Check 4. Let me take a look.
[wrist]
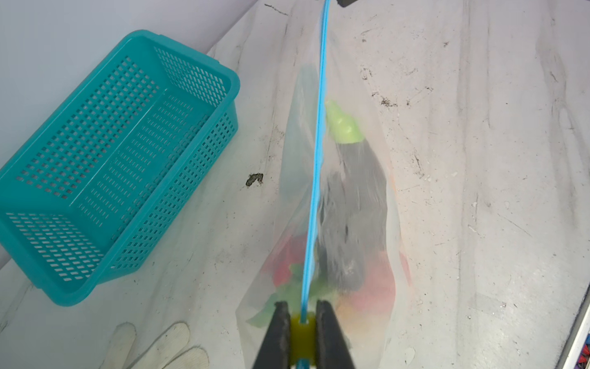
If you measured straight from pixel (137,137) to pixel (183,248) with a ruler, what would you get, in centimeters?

23.5 centimetres

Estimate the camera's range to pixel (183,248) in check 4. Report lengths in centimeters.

44.7 centimetres

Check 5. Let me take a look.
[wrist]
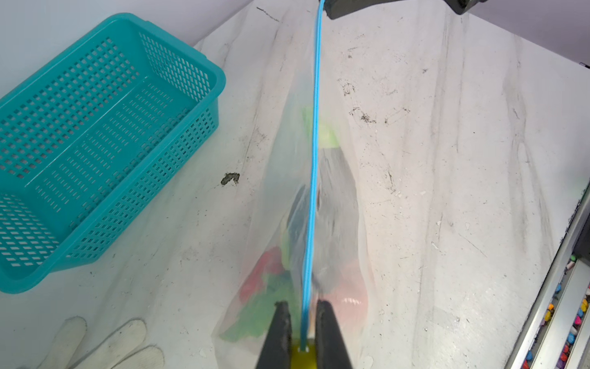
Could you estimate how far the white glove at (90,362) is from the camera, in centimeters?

37.3 centimetres

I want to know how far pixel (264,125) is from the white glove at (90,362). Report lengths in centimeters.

38.6 centimetres

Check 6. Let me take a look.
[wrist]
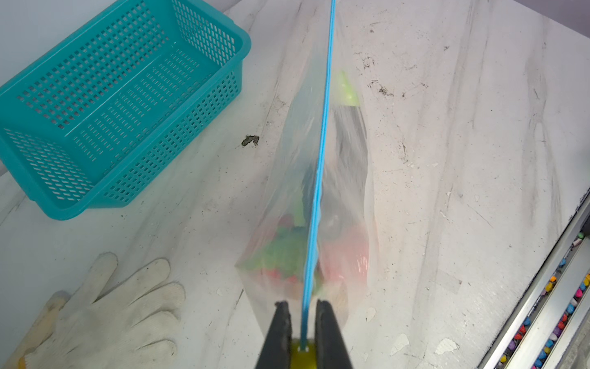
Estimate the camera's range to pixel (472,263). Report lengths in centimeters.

38.1 centimetres

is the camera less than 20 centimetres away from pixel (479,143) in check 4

no

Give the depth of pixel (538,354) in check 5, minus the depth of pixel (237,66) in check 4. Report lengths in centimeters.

-20.7 centimetres

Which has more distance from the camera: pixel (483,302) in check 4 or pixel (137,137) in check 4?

pixel (137,137) in check 4

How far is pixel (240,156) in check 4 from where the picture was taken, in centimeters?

48.0 centimetres

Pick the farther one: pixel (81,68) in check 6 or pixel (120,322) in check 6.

pixel (81,68) in check 6

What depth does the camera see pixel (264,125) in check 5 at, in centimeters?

48.9 centimetres

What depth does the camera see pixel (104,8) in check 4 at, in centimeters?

43.2 centimetres

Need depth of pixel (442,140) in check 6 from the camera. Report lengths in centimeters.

44.3 centimetres

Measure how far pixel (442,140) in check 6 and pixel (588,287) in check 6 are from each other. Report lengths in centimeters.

25.7 centimetres

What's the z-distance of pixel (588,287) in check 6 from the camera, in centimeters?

35.9 centimetres

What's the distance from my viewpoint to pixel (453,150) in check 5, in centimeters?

44.4 centimetres

